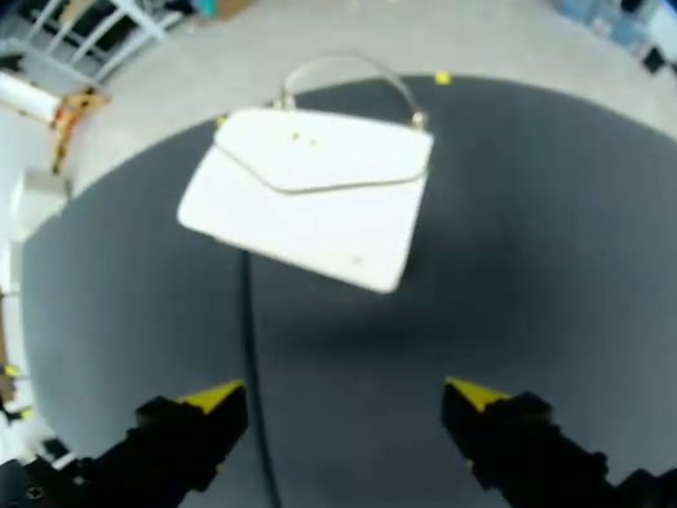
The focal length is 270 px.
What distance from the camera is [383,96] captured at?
0.26 m

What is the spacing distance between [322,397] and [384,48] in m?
0.38

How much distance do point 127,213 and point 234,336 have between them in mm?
270

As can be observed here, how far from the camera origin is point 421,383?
21.7cm

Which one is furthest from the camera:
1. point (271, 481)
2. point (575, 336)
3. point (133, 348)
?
point (133, 348)

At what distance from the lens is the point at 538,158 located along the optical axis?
221 mm

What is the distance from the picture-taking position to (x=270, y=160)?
206 mm

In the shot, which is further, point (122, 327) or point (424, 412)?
point (122, 327)

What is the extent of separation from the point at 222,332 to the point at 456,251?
244 millimetres

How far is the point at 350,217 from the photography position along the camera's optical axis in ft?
0.61

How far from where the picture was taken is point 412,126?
0.803 feet

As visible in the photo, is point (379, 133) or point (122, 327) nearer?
point (379, 133)

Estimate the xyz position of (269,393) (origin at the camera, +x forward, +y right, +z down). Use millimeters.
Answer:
(244, -70, 138)

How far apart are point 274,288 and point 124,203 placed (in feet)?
1.01

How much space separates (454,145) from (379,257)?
0.15 metres

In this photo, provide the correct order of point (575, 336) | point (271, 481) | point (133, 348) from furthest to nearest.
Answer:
point (133, 348)
point (271, 481)
point (575, 336)

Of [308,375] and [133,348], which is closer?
[308,375]

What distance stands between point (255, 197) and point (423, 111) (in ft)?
0.62

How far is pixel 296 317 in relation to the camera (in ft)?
0.82

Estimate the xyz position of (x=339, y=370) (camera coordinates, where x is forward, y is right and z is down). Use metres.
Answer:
(0.234, 0.000, 0.105)

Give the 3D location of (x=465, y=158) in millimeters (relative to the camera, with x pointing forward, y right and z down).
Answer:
(237, 122, -96)

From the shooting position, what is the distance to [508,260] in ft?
0.71

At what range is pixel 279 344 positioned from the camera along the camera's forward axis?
249 millimetres
